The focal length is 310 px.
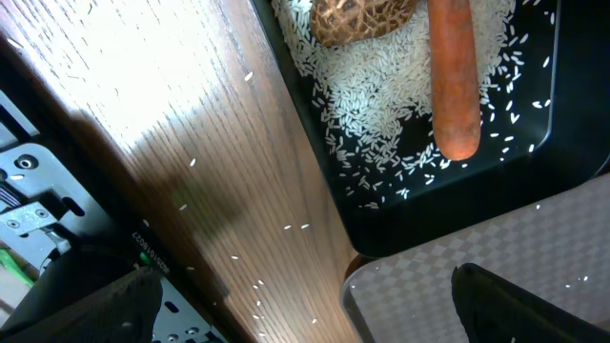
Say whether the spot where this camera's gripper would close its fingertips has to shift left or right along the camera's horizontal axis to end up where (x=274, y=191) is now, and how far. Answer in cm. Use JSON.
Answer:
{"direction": "left", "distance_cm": 2.4}

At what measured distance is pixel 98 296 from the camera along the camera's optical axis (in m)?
0.070

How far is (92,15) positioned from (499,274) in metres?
0.400

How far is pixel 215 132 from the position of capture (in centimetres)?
20.6

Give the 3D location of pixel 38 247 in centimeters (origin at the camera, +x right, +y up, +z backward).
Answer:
(-16.6, -4.6, -18.9)

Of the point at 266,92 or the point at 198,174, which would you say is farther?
the point at 198,174

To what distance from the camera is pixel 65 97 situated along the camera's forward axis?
183 millimetres

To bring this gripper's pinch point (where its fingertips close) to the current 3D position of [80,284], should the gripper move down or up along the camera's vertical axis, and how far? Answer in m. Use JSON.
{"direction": "down", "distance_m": 0.034}

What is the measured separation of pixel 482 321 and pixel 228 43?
0.579ft

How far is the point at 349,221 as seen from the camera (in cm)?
24.6

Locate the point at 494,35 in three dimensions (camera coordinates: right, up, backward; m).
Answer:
(0.118, 0.087, -0.194)

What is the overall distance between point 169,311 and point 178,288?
0.024 metres

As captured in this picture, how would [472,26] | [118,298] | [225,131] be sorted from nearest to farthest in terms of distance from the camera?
[118,298], [472,26], [225,131]

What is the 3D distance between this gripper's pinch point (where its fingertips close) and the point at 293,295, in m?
0.226

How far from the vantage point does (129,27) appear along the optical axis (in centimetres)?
16.8

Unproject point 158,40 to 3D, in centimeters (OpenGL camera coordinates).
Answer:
(-8.4, 7.4, -17.4)

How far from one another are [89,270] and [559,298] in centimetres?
47.5

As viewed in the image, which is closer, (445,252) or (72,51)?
(72,51)

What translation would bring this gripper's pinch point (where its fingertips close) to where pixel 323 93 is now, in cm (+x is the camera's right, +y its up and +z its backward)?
(1.1, 8.4, -10.4)

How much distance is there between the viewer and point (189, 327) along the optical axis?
0.860ft

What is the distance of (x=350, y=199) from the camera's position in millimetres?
246

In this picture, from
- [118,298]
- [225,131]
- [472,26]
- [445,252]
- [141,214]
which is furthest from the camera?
[445,252]

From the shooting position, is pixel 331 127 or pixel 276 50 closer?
pixel 276 50

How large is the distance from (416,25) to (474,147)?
0.282ft

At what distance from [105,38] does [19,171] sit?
8.8cm

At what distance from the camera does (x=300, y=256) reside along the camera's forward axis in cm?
27.6

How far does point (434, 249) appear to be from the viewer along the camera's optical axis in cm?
28.6
